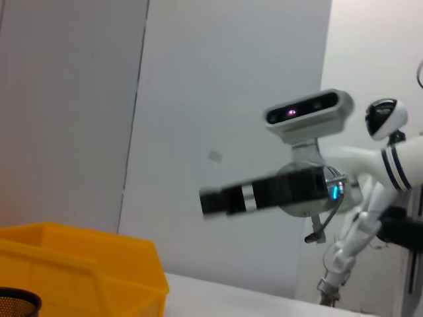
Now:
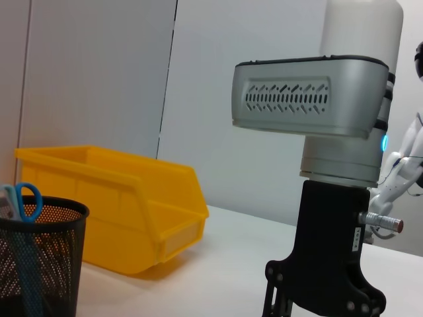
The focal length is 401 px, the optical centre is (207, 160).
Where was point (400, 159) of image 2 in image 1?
[359, 214]
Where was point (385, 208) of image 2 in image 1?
[349, 263]
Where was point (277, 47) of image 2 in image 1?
[234, 118]
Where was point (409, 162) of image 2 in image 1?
[368, 216]
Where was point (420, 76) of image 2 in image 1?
[371, 135]
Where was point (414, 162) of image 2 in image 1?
[372, 216]
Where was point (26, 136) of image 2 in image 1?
out of view
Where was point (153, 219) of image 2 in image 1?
[109, 303]
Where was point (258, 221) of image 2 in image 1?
[222, 289]
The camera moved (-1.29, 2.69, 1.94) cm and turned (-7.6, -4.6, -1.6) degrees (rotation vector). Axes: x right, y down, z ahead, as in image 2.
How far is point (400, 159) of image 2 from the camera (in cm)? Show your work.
Match in image 1: (359, 214)
Lens distortion: small
With the camera's turn undone = (359, 214) rotated by (7.6, 4.6, 1.6) degrees = (394, 166)
Shift in y = 166 - 159 = 7 px, too small to triangulate
Depth: about 182.8 cm
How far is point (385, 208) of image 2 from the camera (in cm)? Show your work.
Match in image 1: (349, 263)
Lens distortion: small
With the camera's turn undone = (349, 263) rotated by (7.6, 4.6, 1.6) degrees = (380, 215)
Shift in y = 215 - 208 = 7 px, too small to triangulate
Depth: about 183.6 cm
